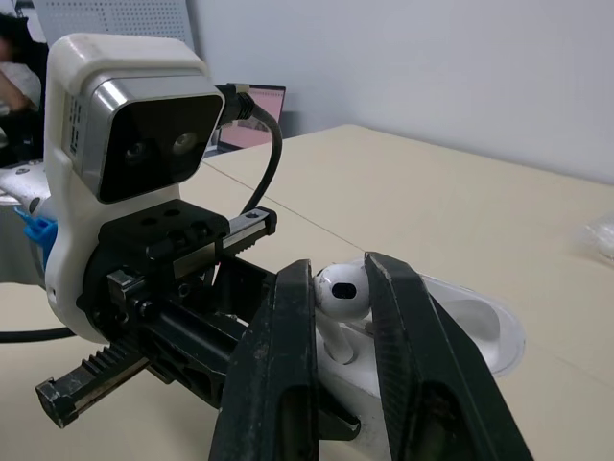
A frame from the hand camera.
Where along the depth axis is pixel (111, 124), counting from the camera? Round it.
10cm
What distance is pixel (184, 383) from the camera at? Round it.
12cm
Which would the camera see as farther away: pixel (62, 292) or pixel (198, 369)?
Pixel (62, 292)
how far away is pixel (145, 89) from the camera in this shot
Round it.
10cm
